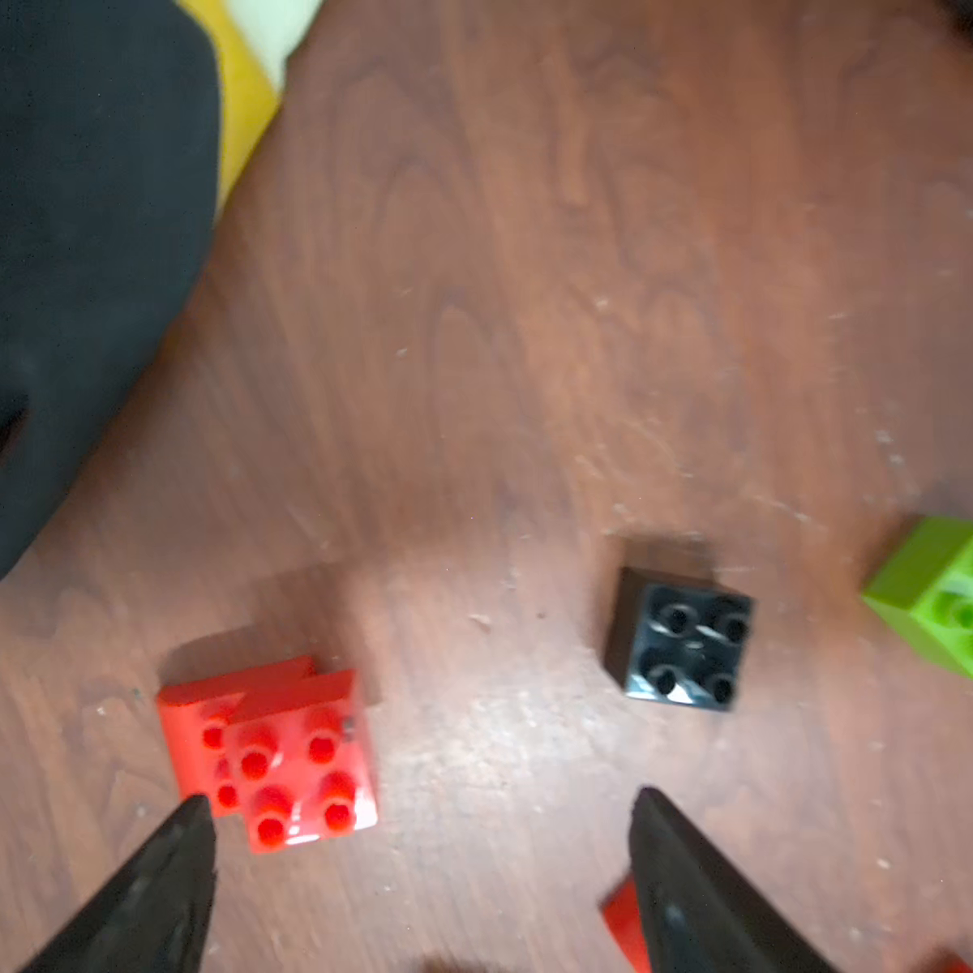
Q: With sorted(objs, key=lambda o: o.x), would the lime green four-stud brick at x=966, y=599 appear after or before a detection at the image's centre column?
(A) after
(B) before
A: (A) after
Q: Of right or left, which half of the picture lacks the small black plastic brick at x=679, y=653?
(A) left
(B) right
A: (A) left
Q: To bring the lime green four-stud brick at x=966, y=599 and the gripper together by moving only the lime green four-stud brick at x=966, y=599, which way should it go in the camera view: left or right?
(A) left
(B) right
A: (A) left
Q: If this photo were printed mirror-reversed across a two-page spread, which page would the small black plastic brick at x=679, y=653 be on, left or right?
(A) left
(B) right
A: (A) left
